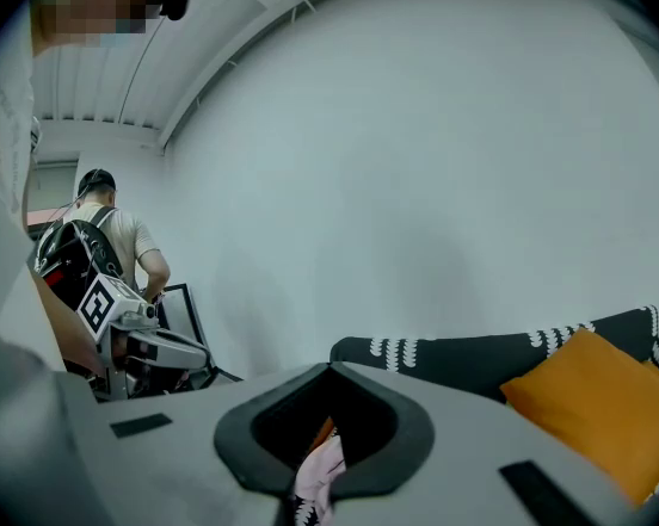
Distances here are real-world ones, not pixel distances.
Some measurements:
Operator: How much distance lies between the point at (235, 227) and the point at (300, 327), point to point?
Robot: Looks like 620mm.
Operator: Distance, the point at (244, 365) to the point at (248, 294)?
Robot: 553mm or so.
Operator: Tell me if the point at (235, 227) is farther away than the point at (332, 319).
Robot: Yes
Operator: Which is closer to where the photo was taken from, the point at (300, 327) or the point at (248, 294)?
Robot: Looks like the point at (300, 327).
